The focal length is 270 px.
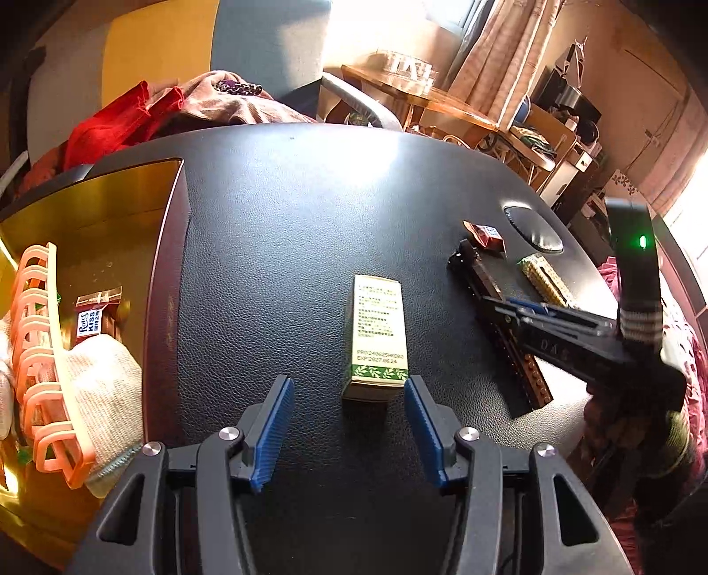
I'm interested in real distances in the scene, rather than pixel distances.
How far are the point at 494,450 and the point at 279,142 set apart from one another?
389 millimetres

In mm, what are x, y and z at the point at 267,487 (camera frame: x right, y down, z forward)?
(-43, 96, 119)

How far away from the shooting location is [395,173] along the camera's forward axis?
326 millimetres

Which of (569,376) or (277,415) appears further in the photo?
(569,376)

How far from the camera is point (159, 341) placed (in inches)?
4.27

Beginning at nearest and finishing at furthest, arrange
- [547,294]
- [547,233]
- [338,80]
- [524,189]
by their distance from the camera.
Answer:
[547,294]
[547,233]
[524,189]
[338,80]

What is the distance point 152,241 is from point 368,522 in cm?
25.6

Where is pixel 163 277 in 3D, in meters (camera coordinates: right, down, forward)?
(-0.101, -0.017, 0.123)

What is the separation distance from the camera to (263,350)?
0.532ft

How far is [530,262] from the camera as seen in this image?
266 millimetres

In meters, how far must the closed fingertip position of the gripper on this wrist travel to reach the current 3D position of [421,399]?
0.04

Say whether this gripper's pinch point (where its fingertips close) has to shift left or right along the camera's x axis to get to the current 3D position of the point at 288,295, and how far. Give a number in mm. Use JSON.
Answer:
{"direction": "left", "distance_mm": 41}

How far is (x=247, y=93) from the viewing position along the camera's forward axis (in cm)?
47.1

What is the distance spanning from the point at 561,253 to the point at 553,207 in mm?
2024

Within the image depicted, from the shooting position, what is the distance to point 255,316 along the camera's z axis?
0.17m

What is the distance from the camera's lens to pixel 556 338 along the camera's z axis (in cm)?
11.4

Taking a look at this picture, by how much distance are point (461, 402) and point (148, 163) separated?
1.005 ft

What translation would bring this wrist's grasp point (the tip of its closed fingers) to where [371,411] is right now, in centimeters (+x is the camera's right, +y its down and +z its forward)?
(1.4, 2.8, 2.7)

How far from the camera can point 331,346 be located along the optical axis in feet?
0.57

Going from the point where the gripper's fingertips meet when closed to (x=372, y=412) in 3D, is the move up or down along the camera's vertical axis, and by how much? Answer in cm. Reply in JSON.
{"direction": "down", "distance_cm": 2.9}

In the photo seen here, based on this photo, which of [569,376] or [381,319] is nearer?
[381,319]

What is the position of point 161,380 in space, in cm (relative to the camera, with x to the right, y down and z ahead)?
(-8.9, 3.4, 10.4)

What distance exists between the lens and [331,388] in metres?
0.16

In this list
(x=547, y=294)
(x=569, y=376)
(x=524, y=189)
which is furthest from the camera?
(x=524, y=189)

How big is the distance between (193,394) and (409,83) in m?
1.26

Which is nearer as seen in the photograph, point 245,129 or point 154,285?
point 154,285

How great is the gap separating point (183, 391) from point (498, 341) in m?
0.23
